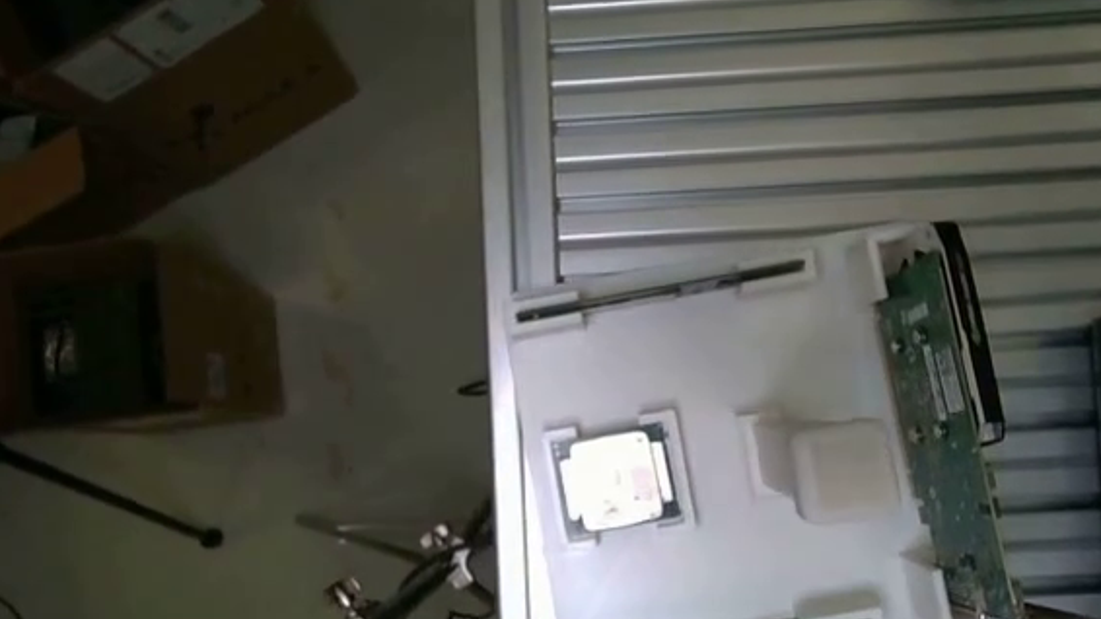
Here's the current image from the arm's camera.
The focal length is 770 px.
1. Suppose the square silver processor chip at (613, 475) stays put and the green expansion card at (950, 477) gets nudged away from it. Seen from the camera, does the green expansion card at (950, 477) slide right or left?
right
2. If a scanner bar swept this photo starting at its right side, which would it pass over sooner, the square silver processor chip at (613, 475) or the green expansion card at (950, 477)?
the green expansion card
